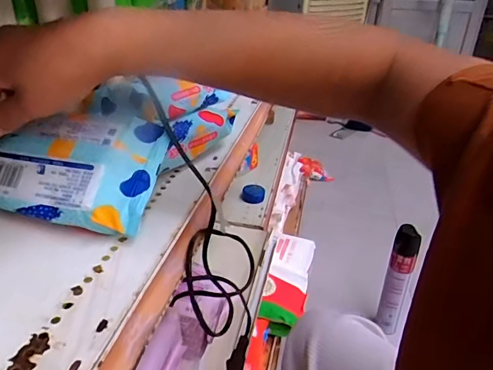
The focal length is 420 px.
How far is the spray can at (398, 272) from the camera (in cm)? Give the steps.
Edges: (411, 224), (385, 333)
Actual span ≈ 29.8 cm
Apparent span = √((411 - 385)² + (333 - 224)²) = 112 px
Distance from the camera = focal length × actual span / apparent span = 420 × 29.8 / 112 = 111.8 cm
